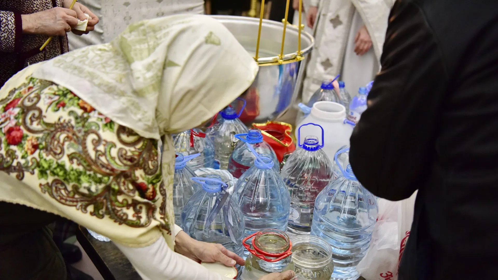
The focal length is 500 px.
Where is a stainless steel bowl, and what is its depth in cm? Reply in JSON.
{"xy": [271, 71], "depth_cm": 157.1}
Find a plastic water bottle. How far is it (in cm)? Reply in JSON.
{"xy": [263, 197], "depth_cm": 134.7}
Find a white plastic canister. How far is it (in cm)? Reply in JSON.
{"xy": [329, 125], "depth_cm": 163.3}
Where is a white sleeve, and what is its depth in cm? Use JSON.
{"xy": [165, 263], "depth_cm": 98.7}
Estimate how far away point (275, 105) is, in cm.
166.6
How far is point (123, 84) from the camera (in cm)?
93.8
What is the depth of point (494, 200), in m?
0.866
